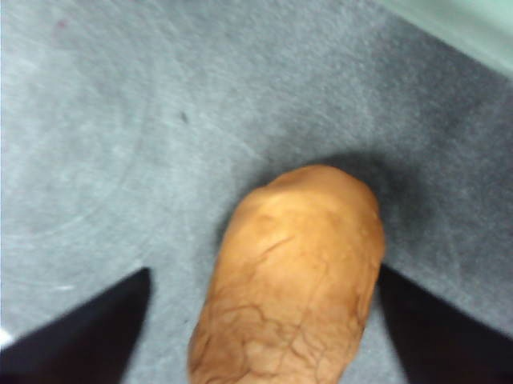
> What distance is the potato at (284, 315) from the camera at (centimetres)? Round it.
About 10cm from the camera.
